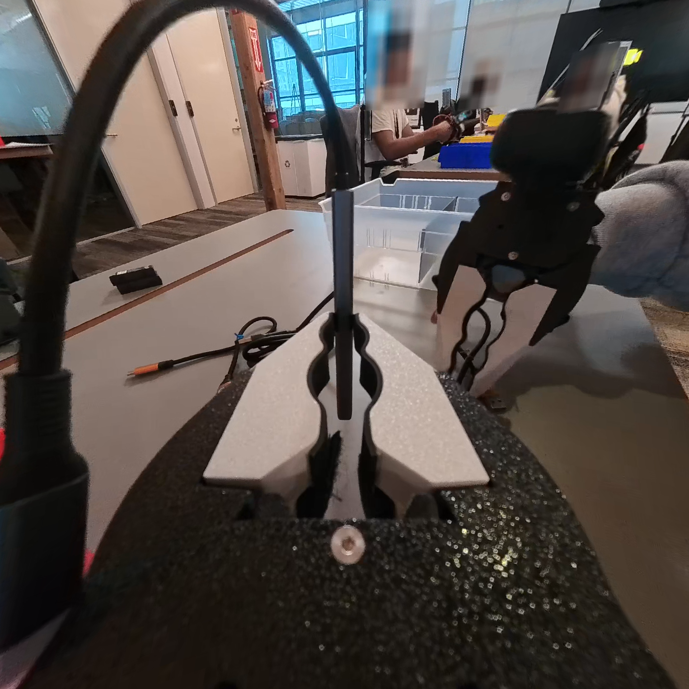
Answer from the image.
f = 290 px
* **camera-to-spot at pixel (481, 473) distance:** 7 centimeters
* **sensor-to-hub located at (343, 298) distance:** 14 centimeters
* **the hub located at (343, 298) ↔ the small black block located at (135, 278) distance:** 43 centimeters
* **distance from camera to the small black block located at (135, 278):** 42 centimeters
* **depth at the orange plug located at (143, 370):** 27 centimeters
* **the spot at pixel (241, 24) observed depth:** 263 centimeters
